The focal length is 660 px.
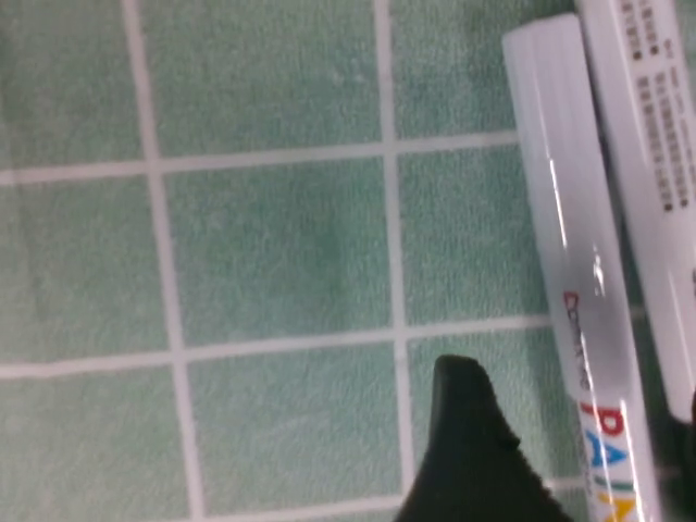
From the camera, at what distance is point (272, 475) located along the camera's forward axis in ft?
0.465

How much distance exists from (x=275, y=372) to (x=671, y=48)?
99 millimetres

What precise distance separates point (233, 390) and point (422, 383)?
0.133ft

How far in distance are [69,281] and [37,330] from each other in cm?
1.2

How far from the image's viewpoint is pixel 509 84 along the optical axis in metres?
0.134

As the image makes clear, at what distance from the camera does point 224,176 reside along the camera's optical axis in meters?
0.132

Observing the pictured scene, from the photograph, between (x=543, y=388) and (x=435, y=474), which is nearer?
(x=435, y=474)

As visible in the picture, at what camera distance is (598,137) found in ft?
0.419

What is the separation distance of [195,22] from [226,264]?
4.7 cm

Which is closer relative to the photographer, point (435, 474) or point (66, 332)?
point (435, 474)

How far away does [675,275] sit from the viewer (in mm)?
130

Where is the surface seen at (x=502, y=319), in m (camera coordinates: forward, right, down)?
(0.142, 0.035, 0.011)

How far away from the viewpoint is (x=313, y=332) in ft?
0.451

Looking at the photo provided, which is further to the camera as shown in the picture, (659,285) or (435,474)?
(659,285)

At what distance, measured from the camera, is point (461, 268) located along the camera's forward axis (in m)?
0.139

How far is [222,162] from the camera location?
13.1 centimetres

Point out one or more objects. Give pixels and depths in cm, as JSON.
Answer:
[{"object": "pen", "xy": [574, 282], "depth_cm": 13.0}]

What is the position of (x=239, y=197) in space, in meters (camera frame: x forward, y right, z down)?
(0.133, -0.020, -0.015)
